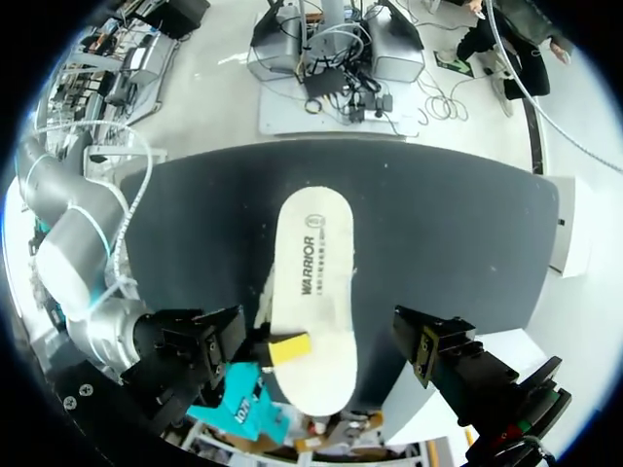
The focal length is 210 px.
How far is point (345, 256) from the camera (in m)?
0.173
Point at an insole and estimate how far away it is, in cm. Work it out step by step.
Pixel: (314, 250)
Endpoints: (273, 302), (351, 300)
Size in pixels = sqrt((351 - 273)**2 + (302 - 300)**2) = 78 px
True size ~ 6.8 cm
Distance = focal length * true size / size in pixels = 210 * 6.8 / 78 = 18.3 cm
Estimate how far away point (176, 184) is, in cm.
34.3
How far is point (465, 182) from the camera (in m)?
0.274
